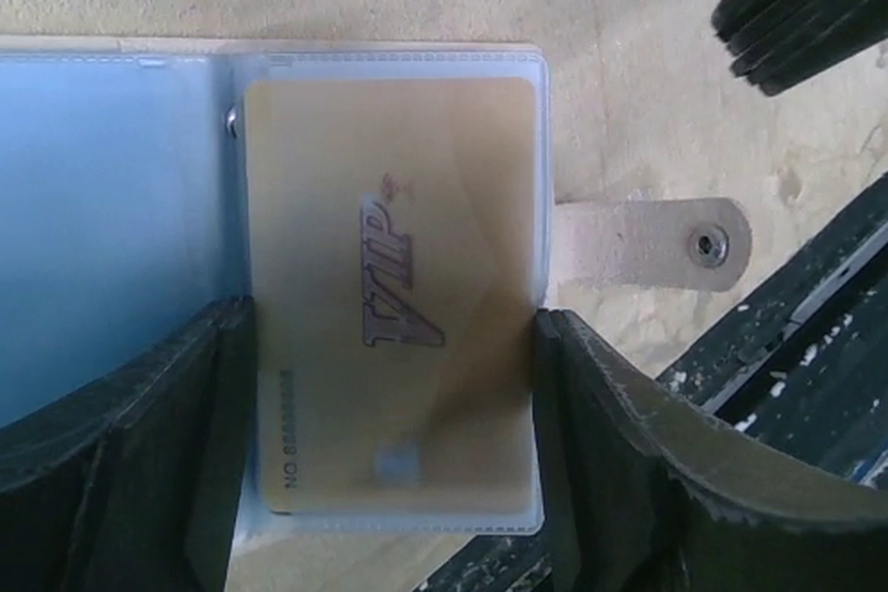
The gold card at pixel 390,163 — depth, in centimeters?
14.2
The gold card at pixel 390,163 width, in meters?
0.052
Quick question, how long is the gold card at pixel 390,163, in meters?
0.082
